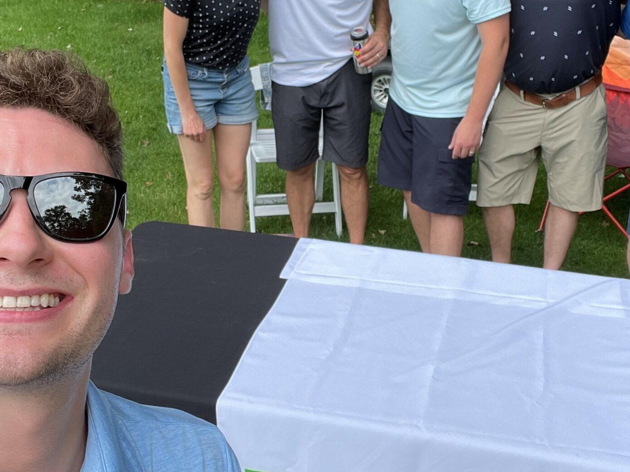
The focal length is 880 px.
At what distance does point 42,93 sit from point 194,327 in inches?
50.5

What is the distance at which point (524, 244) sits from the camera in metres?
5.03

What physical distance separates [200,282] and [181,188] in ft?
10.3

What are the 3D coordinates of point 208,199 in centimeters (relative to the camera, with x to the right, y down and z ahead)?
(-52, -18, 436)

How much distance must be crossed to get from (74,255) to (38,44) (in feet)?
27.7

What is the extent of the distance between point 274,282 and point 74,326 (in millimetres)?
1547

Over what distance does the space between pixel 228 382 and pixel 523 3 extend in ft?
7.52

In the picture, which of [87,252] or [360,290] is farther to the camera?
[360,290]

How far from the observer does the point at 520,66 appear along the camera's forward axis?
3788 millimetres

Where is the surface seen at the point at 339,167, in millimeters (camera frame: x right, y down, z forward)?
(126, -359, 4566)

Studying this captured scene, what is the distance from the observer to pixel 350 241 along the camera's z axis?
184 inches

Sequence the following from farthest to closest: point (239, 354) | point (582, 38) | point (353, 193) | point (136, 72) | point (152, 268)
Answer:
point (136, 72) → point (353, 193) → point (582, 38) → point (152, 268) → point (239, 354)

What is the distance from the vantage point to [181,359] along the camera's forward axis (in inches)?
89.0

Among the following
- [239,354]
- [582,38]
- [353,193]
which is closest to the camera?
[239,354]

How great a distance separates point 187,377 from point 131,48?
23.8 ft

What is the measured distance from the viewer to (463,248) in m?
5.17

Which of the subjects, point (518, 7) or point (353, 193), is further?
point (353, 193)

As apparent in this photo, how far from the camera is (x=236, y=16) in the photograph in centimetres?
389

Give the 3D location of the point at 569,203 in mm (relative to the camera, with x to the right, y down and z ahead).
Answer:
(1186, -154, 4057)

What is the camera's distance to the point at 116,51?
8.75 m

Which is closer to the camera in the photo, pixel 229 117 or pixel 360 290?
pixel 360 290

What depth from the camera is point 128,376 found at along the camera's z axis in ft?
7.20

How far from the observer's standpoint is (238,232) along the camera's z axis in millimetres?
2956
